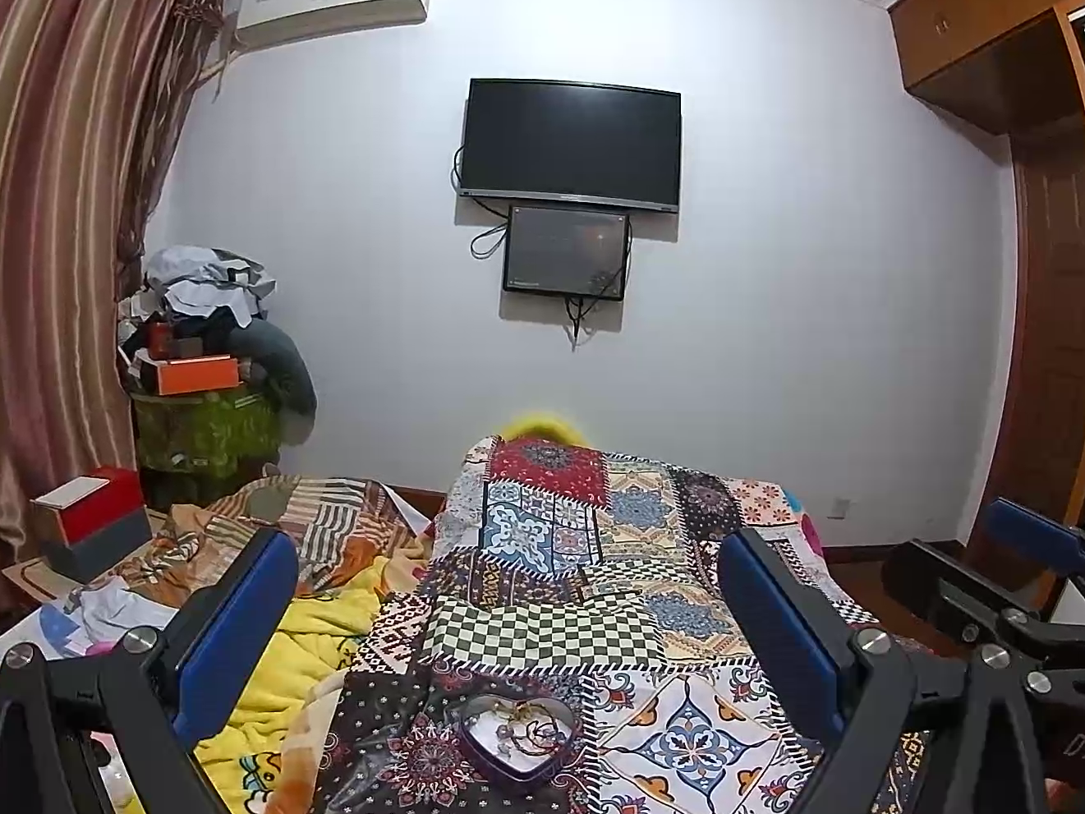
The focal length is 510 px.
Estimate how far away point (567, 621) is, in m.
0.547
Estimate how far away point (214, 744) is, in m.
0.369
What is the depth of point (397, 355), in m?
1.794
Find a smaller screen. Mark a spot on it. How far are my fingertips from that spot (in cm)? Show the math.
Where the fingertips would meet: pixel (507, 521), depth ≈ 13.1 cm
Smaller screen: pixel (566, 253), depth ≈ 159.4 cm
Ahead = object depth - fingertip depth = 159.4 - 13.1 = 146.3 cm
Right of the fingertips ≈ 18.9 cm
Down from the fingertips ≈ -47.8 cm
Straight-line distance = √(ahead² + right² + down²) = √(146.3² + 18.9² + (-47.8)²) = 155.1 cm
